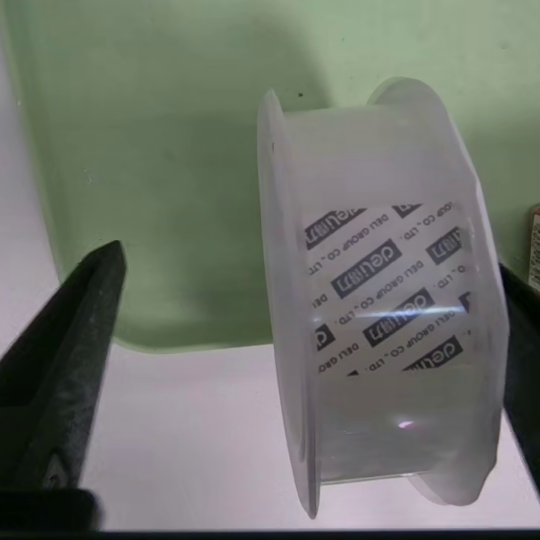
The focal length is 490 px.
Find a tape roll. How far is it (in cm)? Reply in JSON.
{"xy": [385, 287], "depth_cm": 8.7}
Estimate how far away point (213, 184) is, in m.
0.171
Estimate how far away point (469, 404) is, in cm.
9.0
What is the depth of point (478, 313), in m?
0.086
